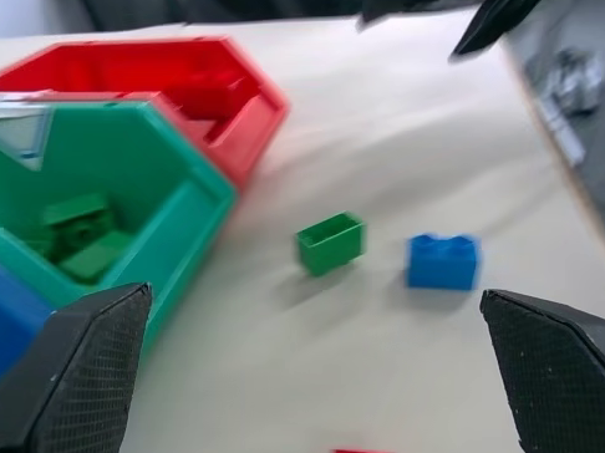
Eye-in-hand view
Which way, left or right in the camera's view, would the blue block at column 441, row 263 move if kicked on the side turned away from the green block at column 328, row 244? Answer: left
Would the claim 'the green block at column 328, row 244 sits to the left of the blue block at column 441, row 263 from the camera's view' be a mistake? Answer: no
